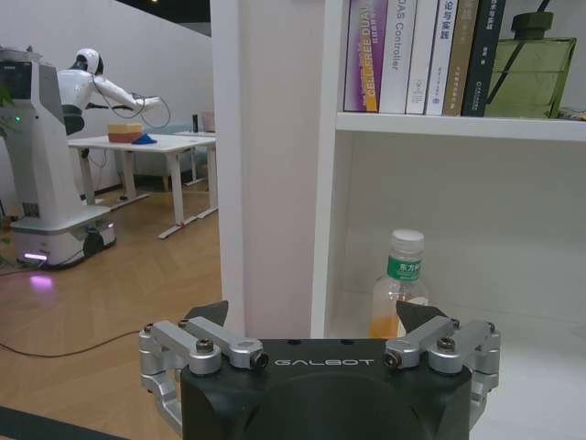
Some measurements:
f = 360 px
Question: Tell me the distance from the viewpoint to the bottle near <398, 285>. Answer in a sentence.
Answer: The bottle near <398, 285> appears at a camera distance of 45.3 cm.

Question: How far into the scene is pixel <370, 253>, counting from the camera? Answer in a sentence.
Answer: In this image, the depth of pixel <370, 253> is roughly 68.5 cm.

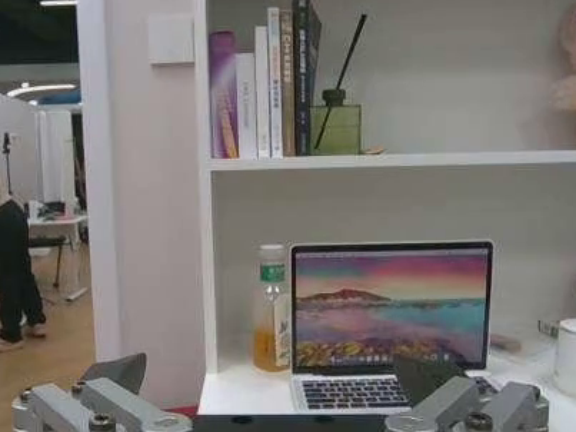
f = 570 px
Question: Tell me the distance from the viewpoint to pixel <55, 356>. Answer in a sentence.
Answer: Pixel <55, 356> appears at a camera distance of 314.3 cm.

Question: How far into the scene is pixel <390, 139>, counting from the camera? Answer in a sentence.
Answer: In this image, the depth of pixel <390, 139> is roughly 112.5 cm.

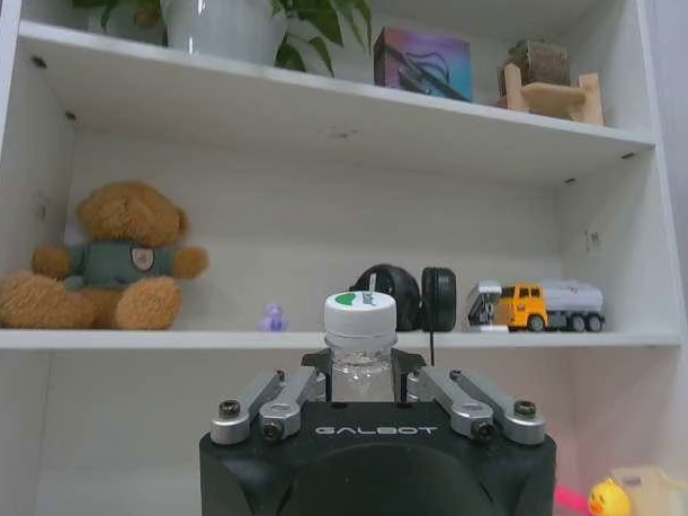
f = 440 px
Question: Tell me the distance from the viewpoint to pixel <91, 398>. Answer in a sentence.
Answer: Pixel <91, 398> appears at a camera distance of 65.4 cm.

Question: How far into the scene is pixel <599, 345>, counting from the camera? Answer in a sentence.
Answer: In this image, the depth of pixel <599, 345> is roughly 65.9 cm.

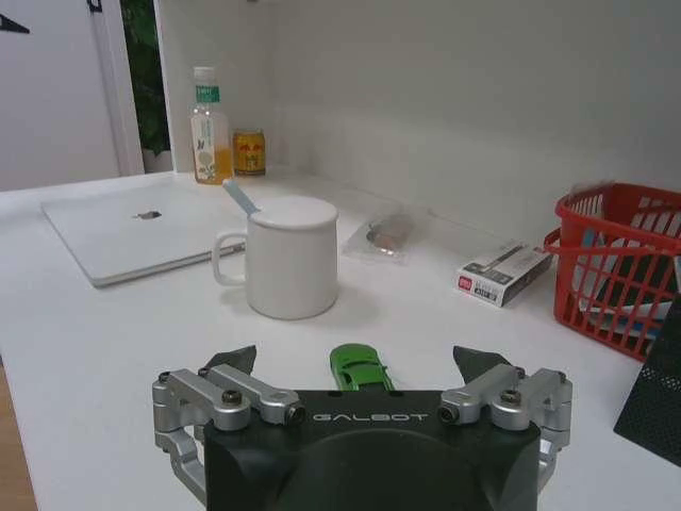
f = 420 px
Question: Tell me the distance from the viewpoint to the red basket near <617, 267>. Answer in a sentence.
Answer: The red basket near <617, 267> appears at a camera distance of 33.8 cm.

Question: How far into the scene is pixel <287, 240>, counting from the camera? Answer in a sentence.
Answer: In this image, the depth of pixel <287, 240> is roughly 36.3 cm.

